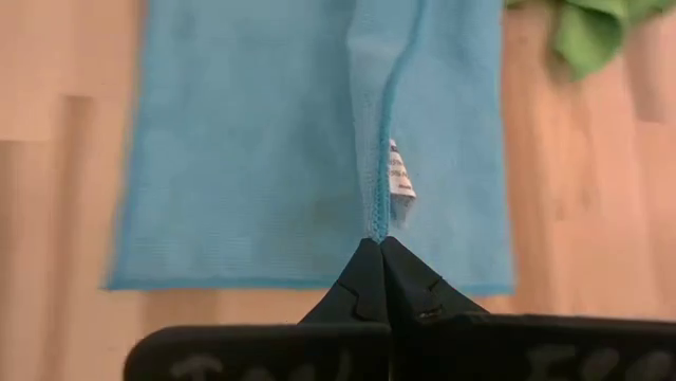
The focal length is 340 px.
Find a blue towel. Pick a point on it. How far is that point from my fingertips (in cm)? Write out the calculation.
Where the fingertips would meet: at (372, 250), depth ≈ 10.9 cm
Blue towel: at (287, 83), depth ≈ 20.7 cm
Forward = object depth − fingertip depth = 20.7 − 10.9 = 9.8 cm
Right of the fingertips ≈ -4.2 cm
Down from the fingertips ≈ -8.4 cm
Straight-line distance = √(forward² + right² + down²) = √(9.8² + (-4.2)² + (-8.4)²) = 13.6 cm
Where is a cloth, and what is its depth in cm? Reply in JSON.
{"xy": [597, 21], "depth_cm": 25.9}
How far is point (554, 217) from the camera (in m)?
0.24
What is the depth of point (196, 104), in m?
0.20
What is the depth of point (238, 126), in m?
0.20
